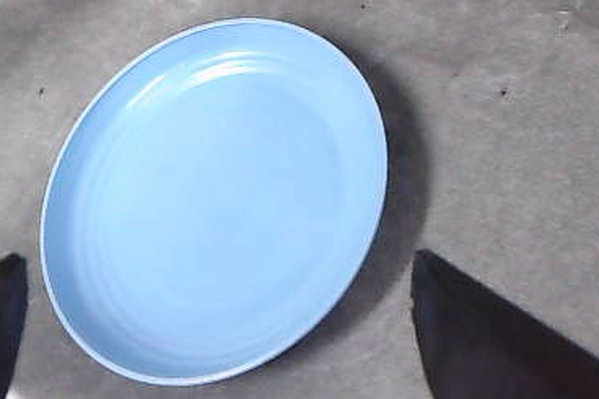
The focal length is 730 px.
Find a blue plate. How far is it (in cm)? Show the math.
Location: (215, 197)
Edge pixels: (85, 350), (343, 54)
Apparent span = √((343 - 85)² + (350 - 54)²) = 393 px
Actual span ≈ 19.5 cm
Depth = focal length × actual span / apparent span = 730 × 19.5 / 393 = 36.2 cm
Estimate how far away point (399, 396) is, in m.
0.313
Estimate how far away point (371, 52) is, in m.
0.401
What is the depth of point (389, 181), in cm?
36.1
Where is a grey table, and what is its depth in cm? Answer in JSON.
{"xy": [594, 121], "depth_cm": 33.0}
